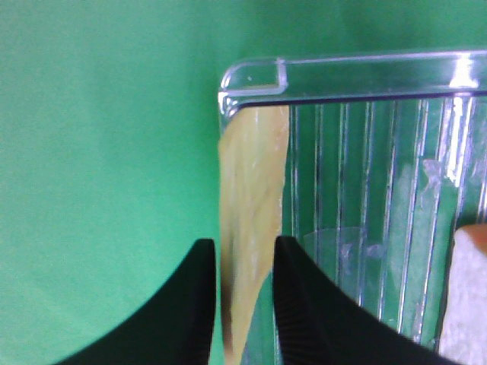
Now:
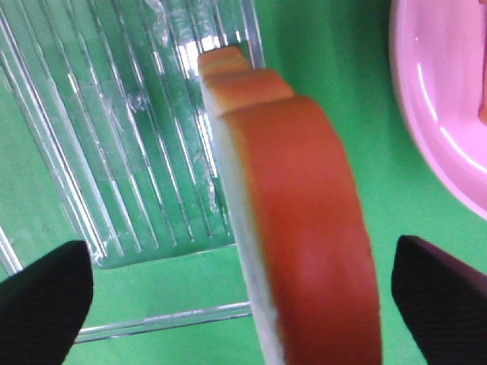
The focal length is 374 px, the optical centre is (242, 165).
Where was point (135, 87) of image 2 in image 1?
[379, 237]
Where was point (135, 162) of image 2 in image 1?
hidden
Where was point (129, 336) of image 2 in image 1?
out of view
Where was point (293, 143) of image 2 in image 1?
out of view
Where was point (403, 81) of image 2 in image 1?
out of view
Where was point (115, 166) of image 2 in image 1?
hidden
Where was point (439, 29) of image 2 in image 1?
out of view
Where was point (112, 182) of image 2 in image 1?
hidden
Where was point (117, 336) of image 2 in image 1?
out of view
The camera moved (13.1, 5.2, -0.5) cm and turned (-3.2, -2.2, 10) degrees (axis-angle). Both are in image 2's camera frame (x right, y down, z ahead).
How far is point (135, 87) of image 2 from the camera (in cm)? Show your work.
In image 1: (379, 237)
Lens distortion: small
With the camera's turn undone = (379, 237) rotated by (3.2, 2.2, -10) degrees = (403, 190)
Shift in x = 403 - 135 = 268 px
Pixels from centre = 403 - 242 = 161 px
Depth = (focal length × move right - pixels from centre × move ahead) / shift = (374 × 13.1 - 161 × (-0.5)) / 268 = (4899.4 - (-80.5)) / 268 = 4979.9 / 268 = 18.6 cm
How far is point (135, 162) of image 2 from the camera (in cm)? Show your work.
In image 1: hidden, so can't triangulate
Estimated depth ≈ 20.3 cm
